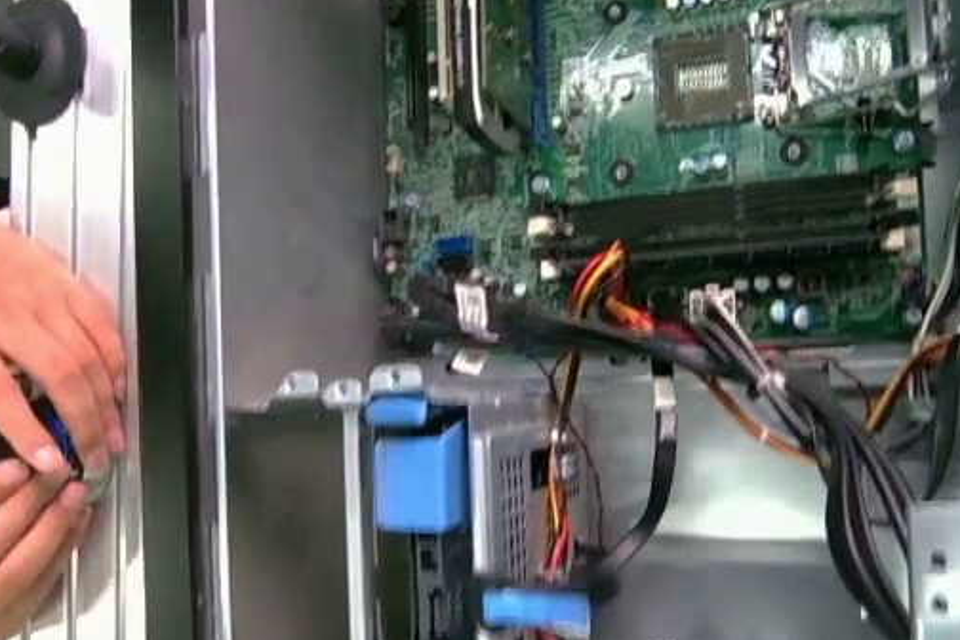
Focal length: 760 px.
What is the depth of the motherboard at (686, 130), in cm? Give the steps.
Physical size: about 24.5 cm
Opposite edges: (389, 130), (928, 130)
Size in pixels = 928 - 389 = 539 px
Distance = focal length * physical size / size in pixels = 760 * 24.5 / 539 = 34.5 cm
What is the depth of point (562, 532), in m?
0.29
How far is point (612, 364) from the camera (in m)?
0.36
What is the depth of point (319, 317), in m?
0.33
